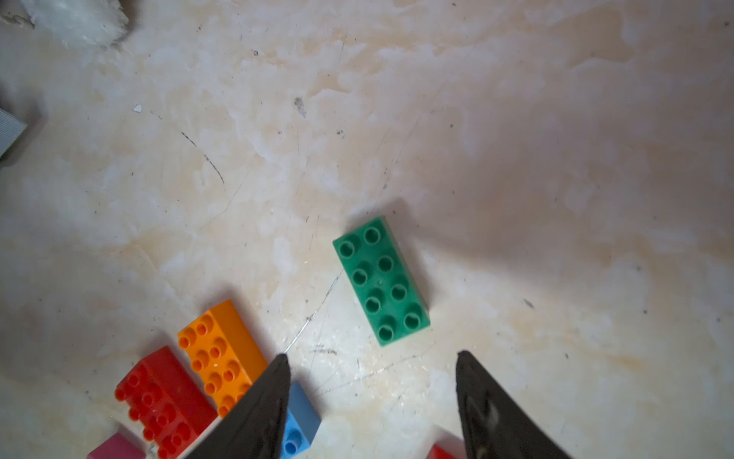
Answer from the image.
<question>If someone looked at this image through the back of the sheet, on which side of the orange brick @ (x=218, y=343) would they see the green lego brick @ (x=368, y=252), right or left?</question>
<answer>left</answer>
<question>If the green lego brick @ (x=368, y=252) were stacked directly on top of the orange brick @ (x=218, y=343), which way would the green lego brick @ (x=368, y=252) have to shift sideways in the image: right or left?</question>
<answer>left</answer>
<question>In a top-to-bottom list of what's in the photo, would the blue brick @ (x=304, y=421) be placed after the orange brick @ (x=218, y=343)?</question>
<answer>yes</answer>
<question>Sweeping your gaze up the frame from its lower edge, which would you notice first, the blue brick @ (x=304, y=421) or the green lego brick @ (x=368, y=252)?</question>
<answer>the blue brick</answer>
